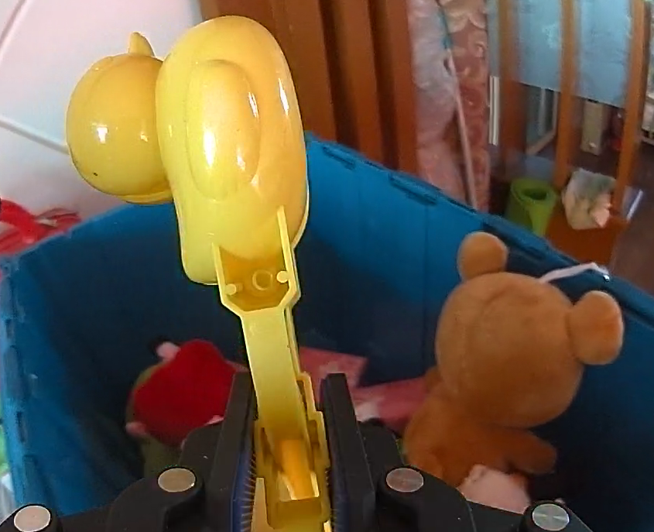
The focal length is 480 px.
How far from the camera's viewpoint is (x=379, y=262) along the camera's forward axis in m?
0.530

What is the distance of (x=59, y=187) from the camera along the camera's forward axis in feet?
2.454

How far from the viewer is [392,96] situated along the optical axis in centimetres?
106.8

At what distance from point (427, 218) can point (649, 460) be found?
296 millimetres

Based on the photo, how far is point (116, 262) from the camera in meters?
0.527

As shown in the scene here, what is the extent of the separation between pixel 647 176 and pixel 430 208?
2.953m

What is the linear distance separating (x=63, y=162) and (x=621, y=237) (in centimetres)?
153.1

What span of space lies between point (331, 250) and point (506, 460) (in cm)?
36.0

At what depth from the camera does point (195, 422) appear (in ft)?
1.296

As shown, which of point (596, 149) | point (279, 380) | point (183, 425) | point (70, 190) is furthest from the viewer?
point (596, 149)

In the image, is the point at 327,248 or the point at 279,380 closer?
the point at 279,380

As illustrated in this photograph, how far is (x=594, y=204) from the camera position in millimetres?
1295

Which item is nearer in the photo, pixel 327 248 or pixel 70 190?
pixel 327 248

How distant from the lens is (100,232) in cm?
50.4

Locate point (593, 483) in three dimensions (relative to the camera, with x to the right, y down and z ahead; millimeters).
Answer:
(228, 182, 328)

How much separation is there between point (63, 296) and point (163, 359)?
16.9 centimetres

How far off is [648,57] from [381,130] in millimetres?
863

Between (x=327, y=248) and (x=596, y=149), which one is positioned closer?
(x=327, y=248)

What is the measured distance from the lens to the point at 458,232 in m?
0.415

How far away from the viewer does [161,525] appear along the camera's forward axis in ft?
0.205

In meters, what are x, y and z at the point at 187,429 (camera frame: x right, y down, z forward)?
(-0.122, 0.146, 0.394)

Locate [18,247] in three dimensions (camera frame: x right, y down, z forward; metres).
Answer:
(-0.453, -0.027, 0.598)

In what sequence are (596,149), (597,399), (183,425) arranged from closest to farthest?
(597,399) → (183,425) → (596,149)
